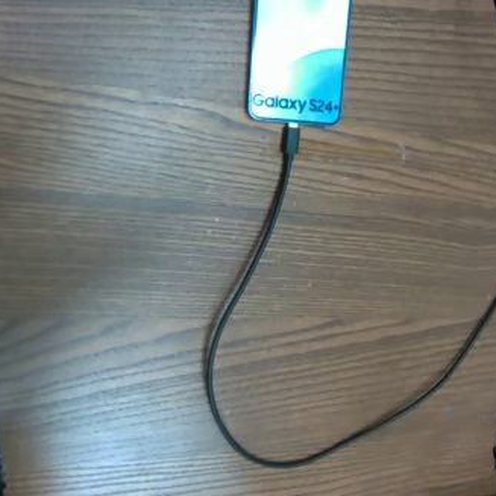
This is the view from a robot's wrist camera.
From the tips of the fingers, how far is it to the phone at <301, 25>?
0.337 m.
